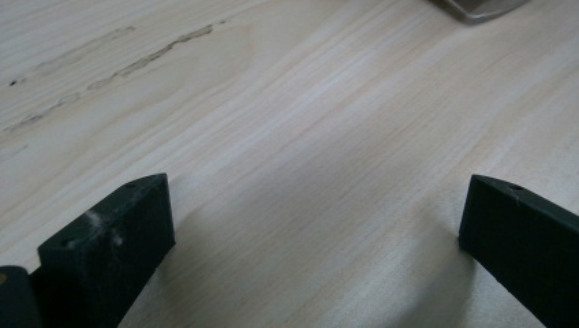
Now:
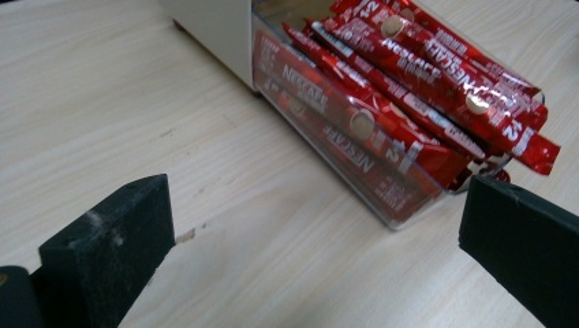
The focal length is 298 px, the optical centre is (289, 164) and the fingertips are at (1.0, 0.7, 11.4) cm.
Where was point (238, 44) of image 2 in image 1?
out of view
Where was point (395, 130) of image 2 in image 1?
out of view
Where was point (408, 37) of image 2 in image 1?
out of view
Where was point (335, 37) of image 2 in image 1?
out of view
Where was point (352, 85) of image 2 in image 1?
out of view
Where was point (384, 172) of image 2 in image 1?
out of view
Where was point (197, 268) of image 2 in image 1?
[216, 61]
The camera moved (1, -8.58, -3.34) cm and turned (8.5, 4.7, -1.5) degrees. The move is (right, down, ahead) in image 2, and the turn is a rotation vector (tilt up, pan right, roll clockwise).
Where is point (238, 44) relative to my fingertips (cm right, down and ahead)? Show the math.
Match in image 1: out of view, so can't triangulate
Depth by eye ≈ 20.9 cm
Right of the camera = (x - centre x) · depth / focal length = (238 - 289) · 20.9 / 298 = -3.6 cm
Down from the camera = (y - centre y) · depth / focal length = (44 - 164) · 20.9 / 298 = -8.4 cm
From the fingertips = (right, down, depth) - fingertips = (-3.6, -8.4, 20.9) - (1.0, 0.7, 11.4) = (-4.6, -9.1, 9.5) cm
Would closing now pinch that exact spot? no
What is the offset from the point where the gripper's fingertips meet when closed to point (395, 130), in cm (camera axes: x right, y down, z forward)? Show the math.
Match in image 1: out of view, so can't triangulate
Depth by eye ≈ 15.1 cm
Right of the camera = (x - centre x) · depth / focal length = (395 - 289) · 15.1 / 298 = 5.4 cm
Down from the camera = (y - centre y) · depth / focal length = (130 - 164) · 15.1 / 298 = -1.7 cm
From the fingertips = (right, down, depth) - fingertips = (5.4, -1.7, 15.1) - (1.0, 0.7, 11.4) = (4.4, -2.4, 3.7) cm
Would closing now pinch that exact spot? no
